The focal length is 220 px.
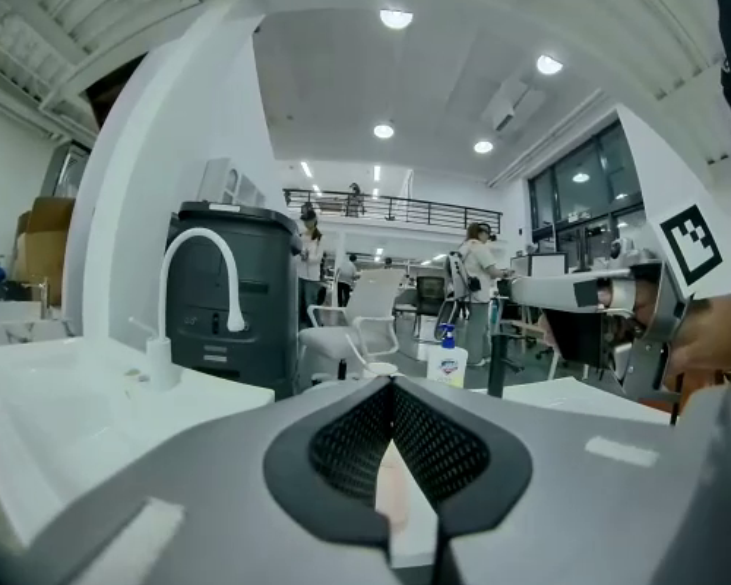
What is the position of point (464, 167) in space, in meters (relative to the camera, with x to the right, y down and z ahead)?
(3.093, -3.967, 5.921)

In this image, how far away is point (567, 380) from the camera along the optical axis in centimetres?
51.6

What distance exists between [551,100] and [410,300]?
17.998ft

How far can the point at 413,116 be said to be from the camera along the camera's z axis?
4691 millimetres

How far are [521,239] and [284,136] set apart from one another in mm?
7782

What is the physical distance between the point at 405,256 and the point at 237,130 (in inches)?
211.58

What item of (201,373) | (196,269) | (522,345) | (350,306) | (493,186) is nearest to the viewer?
(201,373)

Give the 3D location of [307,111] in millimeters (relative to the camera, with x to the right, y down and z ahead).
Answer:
(-1662, -4795, 4783)

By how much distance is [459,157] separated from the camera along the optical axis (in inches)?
223.12

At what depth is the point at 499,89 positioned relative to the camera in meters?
3.004

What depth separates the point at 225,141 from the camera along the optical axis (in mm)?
1846

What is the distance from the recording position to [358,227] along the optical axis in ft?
19.908

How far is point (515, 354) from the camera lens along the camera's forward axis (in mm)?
2479

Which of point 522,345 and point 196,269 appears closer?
point 196,269

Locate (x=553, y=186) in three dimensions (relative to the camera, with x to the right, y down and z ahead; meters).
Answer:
(4.939, -2.757, 4.233)

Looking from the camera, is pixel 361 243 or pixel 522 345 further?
pixel 361 243

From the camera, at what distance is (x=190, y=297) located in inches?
30.18

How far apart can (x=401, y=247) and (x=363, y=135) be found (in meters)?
3.513

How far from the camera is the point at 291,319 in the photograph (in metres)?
1.023

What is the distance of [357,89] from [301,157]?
2688 mm

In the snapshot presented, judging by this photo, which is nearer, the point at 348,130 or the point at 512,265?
the point at 512,265

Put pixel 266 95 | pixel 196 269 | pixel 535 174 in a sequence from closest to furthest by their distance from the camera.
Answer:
pixel 196 269 → pixel 266 95 → pixel 535 174

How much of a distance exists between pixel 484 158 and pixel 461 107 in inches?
81.59
